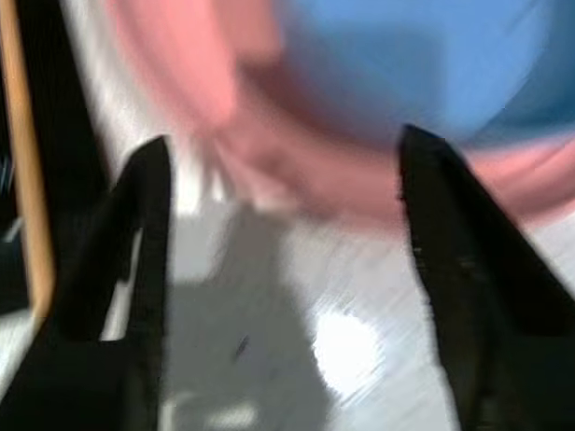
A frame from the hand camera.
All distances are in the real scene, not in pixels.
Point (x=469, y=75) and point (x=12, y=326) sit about 16 cm from each other.
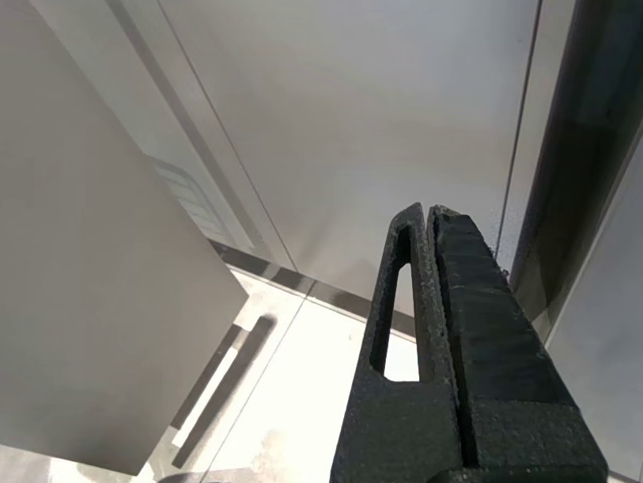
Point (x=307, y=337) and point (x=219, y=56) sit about 53 cm from each other.
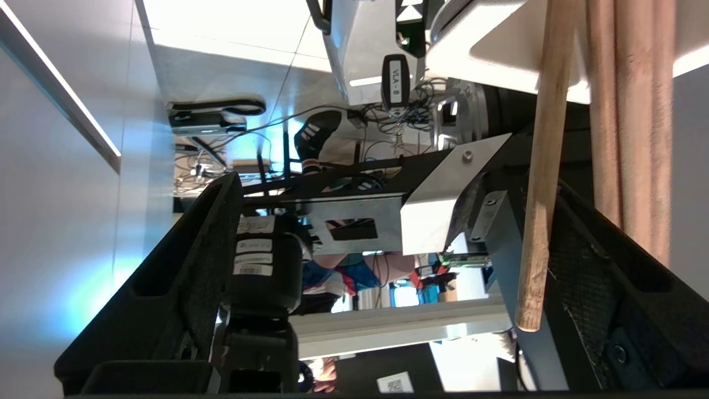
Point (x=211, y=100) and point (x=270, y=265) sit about 107 cm from each other.
